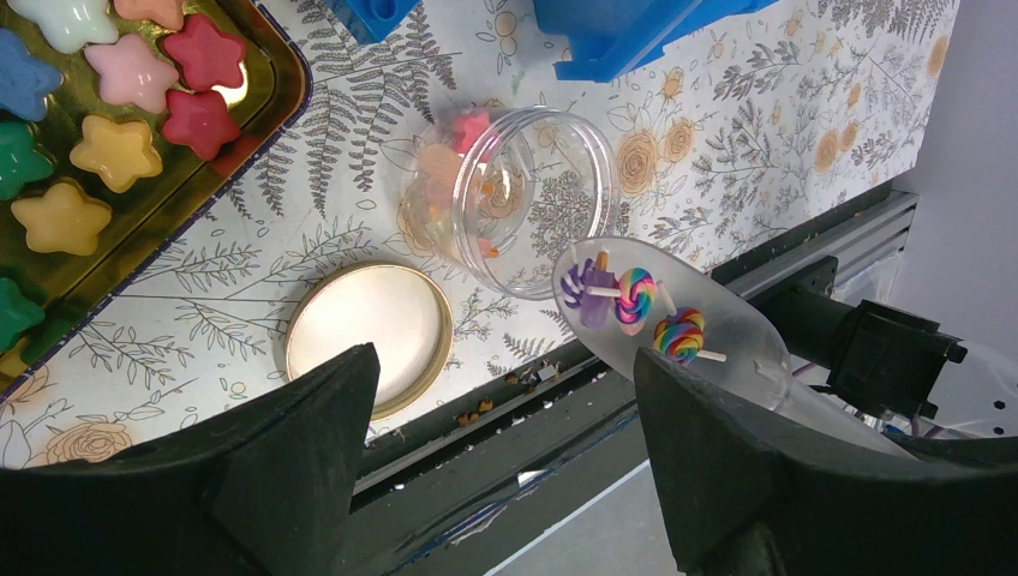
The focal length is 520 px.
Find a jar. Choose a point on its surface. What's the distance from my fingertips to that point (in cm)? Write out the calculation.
Where the fingertips would meet: pixel (503, 358), depth ~ 14.9 cm
Jar: pixel (510, 192), depth ~ 28.3 cm
Forward = object depth - fingertip depth = 28.3 - 14.9 = 13.4 cm
Right of the fingertips ~ 0.2 cm
Down from the fingertips ~ -7.4 cm
Distance = sqrt(forward**2 + right**2 + down**2) = sqrt(13.4**2 + 0.2**2 + (-7.4)**2) = 15.3 cm
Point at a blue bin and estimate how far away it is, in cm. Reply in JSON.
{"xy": [620, 30], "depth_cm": 20.8}
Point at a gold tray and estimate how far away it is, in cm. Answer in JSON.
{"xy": [65, 282], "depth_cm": 17.7}
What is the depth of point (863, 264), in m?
0.620
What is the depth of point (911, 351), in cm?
39.8
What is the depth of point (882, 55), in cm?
47.8
